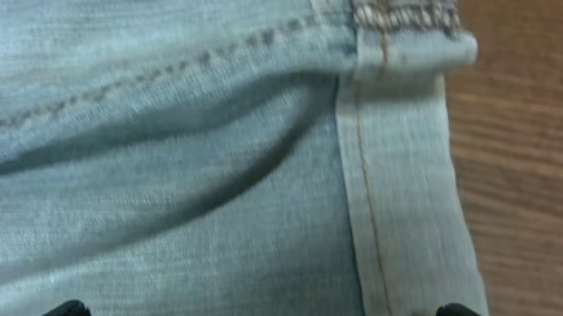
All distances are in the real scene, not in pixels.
The segment joining point 549,100 and point 291,167 has a length of 94mm.
The depth at point 535,218 is 139mm.
Going straight from point 520,47 to point 378,119 covers 61mm.
Point 549,100 is at a depth of 153mm.
